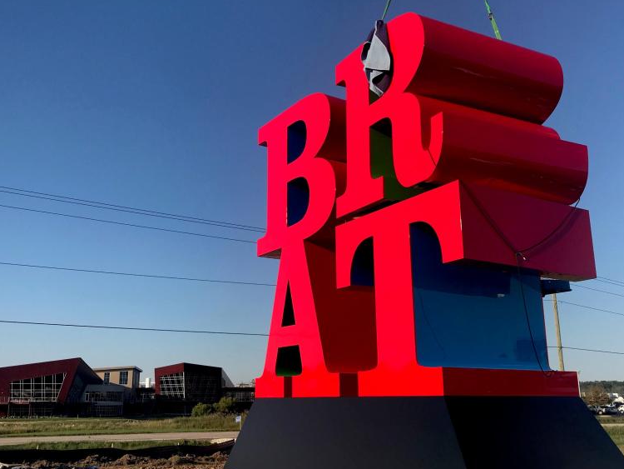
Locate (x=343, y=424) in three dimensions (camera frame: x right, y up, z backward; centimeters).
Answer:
(75, -454, -1366)

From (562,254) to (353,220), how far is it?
16.8 ft

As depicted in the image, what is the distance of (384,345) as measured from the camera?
43.6 feet

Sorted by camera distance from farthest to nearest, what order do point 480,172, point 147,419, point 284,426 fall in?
point 147,419 > point 284,426 > point 480,172

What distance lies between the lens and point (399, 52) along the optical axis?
45.9 ft

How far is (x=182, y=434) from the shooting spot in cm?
3943

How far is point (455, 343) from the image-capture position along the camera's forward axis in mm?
12731

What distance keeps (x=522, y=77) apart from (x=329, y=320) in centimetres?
783

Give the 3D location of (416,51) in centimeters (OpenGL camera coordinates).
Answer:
(237, 417, -1334)

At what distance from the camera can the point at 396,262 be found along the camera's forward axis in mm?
13272

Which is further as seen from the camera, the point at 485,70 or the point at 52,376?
the point at 52,376

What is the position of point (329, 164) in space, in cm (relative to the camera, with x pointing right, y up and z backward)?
(47, 194, -1605)

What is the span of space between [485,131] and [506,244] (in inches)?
102

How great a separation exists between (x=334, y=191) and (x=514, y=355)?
20.0 feet

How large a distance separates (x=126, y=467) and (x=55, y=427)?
31.3 m

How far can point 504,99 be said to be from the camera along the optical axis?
1441cm

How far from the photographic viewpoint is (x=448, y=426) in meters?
11.2

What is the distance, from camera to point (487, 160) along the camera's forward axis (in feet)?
43.1

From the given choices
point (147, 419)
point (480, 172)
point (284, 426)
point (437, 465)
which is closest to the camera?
point (437, 465)

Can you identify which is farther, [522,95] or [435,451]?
[522,95]

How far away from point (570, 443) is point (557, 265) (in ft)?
13.0

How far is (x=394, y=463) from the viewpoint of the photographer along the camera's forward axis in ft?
39.1

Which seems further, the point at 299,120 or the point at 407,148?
the point at 299,120
